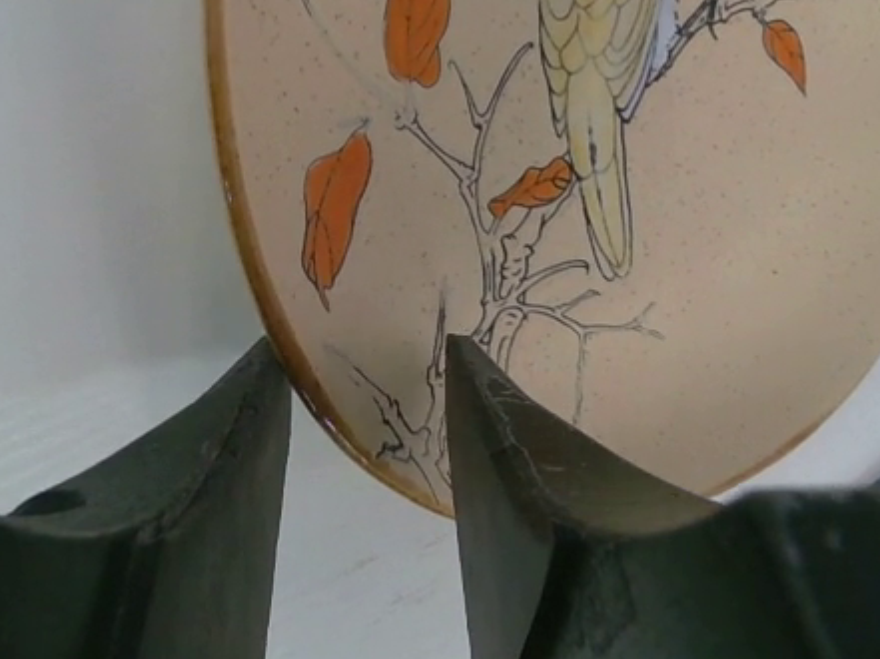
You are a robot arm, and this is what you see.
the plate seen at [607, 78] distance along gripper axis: 5.5 centimeters
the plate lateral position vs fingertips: right 5.2 centimeters
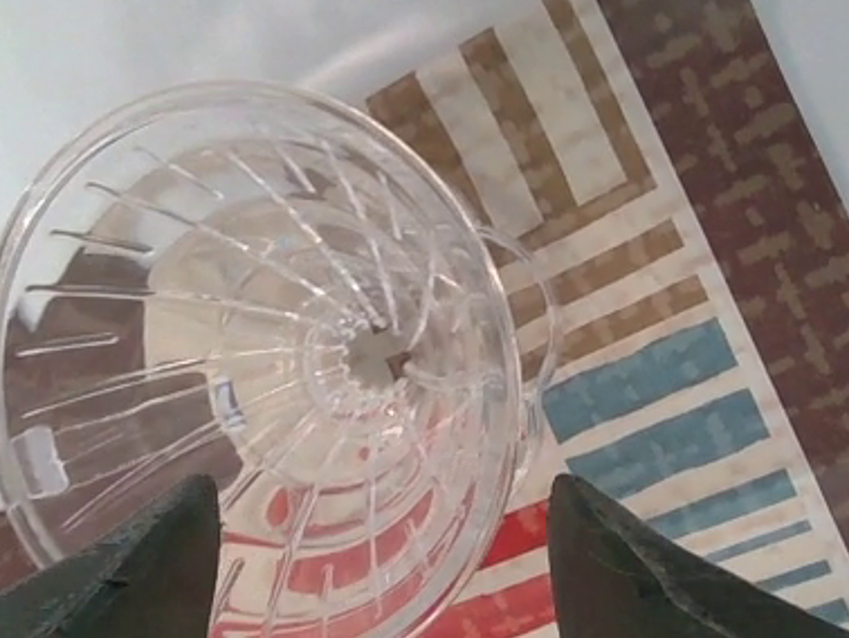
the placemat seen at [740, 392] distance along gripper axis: 4.4 centimeters
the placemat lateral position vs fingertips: right 8.2 centimeters
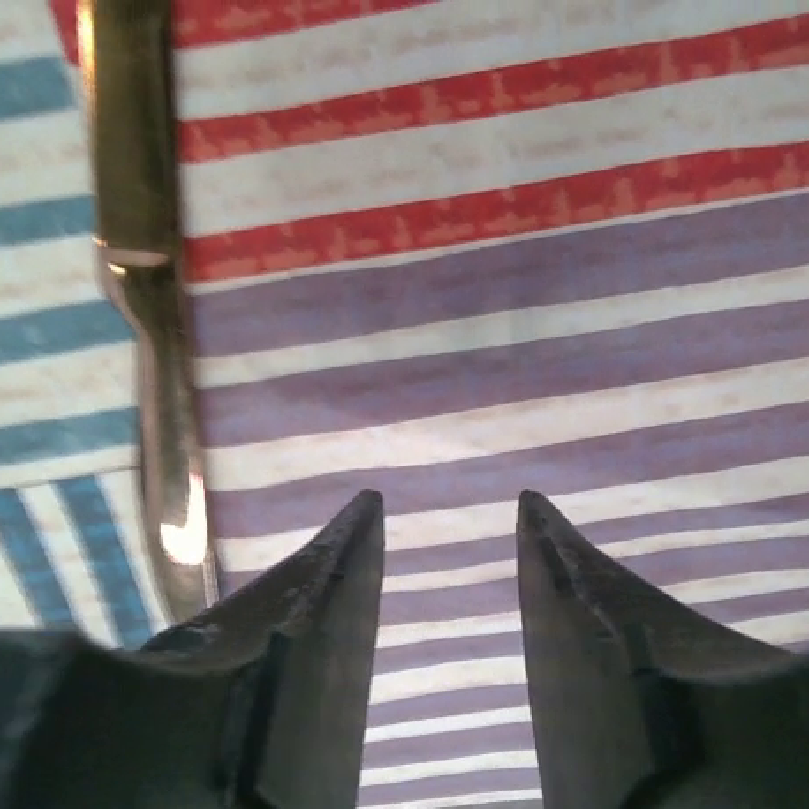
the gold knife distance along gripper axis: 7.1 centimeters
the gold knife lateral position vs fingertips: left 6.6 centimeters
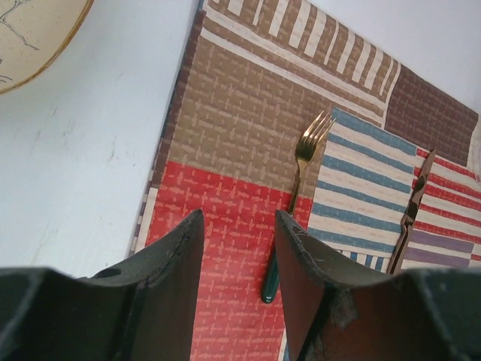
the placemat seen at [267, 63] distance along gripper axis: 18.2 centimeters
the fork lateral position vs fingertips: right 7.6 centimeters
